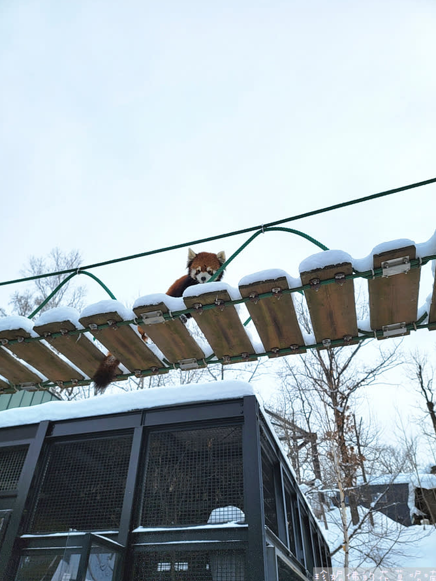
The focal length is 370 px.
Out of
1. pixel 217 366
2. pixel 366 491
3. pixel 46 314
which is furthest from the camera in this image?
pixel 217 366

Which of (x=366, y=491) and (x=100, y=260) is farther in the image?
(x=366, y=491)

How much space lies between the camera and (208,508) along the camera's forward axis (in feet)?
9.69

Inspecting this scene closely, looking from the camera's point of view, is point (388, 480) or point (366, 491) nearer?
point (366, 491)

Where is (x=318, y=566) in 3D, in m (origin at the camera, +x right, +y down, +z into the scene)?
(1.92, 5.30, 7.03)

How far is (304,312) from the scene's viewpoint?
1558 cm

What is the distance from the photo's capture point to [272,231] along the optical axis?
2910mm

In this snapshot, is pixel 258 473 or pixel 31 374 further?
pixel 31 374

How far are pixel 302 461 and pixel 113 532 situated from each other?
11831mm

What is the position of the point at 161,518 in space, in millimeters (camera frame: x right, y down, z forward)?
(-458, 1857, 2982)

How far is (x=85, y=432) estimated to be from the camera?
11.5 feet

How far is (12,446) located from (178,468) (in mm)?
1741

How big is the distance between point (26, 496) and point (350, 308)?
320 centimetres

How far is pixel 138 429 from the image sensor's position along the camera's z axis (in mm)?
3382

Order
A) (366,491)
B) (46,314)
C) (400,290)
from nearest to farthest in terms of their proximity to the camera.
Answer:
(400,290) < (46,314) < (366,491)

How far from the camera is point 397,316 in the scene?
97.4 inches

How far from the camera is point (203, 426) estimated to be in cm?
325

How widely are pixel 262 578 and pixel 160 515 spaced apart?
3.09 feet

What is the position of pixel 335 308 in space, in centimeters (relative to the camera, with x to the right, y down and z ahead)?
(77, 12, 242)

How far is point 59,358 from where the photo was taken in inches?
126

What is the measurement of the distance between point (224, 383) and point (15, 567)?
2.20 metres

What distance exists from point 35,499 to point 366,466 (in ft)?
43.3

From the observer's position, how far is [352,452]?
474 inches
